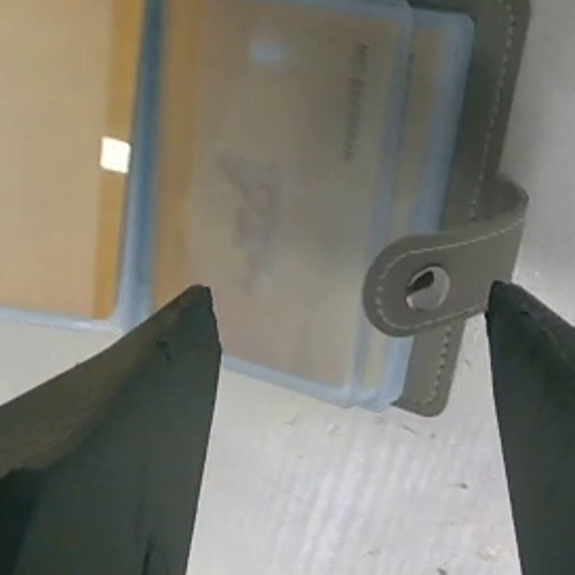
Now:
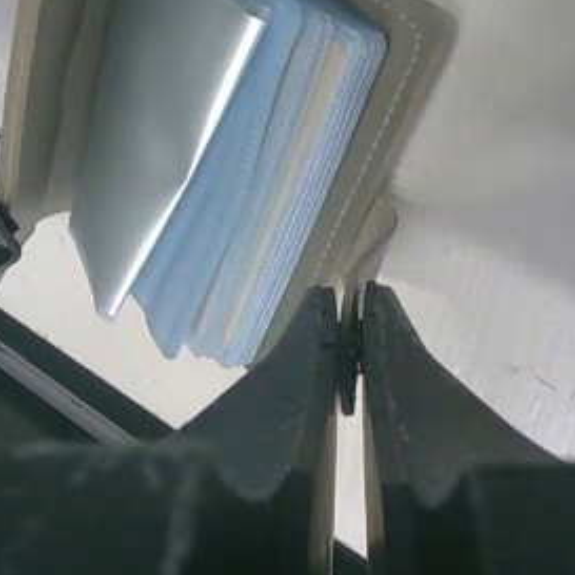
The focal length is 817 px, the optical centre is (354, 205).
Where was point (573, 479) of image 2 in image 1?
on the gripper
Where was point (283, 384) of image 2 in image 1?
on the gripper
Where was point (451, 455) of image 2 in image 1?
on the gripper
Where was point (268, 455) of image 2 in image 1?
on the gripper
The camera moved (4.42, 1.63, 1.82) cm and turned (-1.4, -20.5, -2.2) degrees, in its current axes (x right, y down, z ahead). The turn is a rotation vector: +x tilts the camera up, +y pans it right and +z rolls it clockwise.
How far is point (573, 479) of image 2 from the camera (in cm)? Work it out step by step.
In image 1: it moves with the camera, so can't triangulate
Depth by eye ≈ 3.2 cm
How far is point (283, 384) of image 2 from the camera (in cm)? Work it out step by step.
In image 1: it moves with the camera, so can't triangulate
Depth by eye ≈ 9.6 cm
